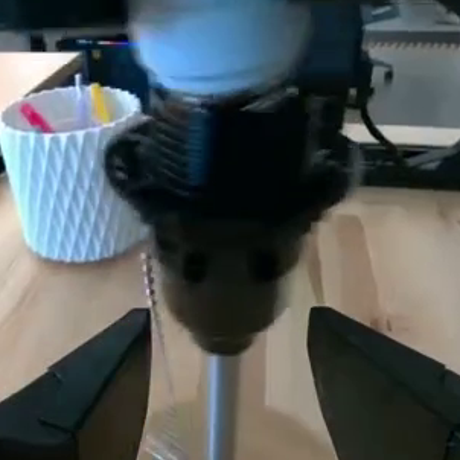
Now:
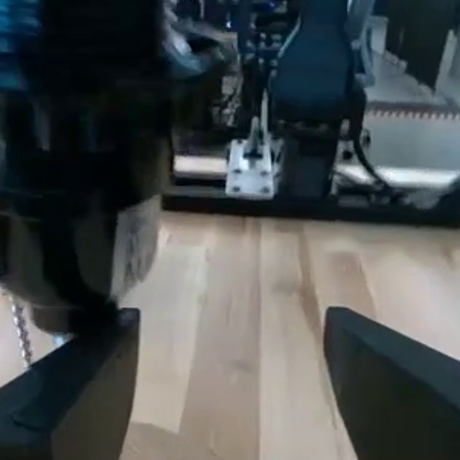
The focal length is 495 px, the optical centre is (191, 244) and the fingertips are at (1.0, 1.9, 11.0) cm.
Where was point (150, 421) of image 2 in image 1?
[166, 401]
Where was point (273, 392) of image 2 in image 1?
[277, 362]
